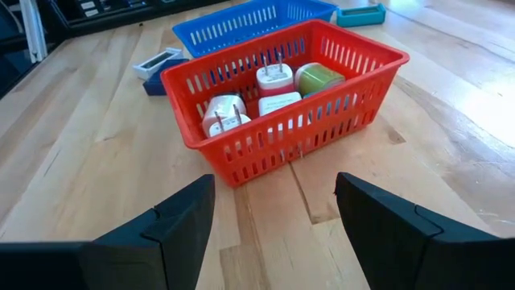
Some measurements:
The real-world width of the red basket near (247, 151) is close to 6.0 in.
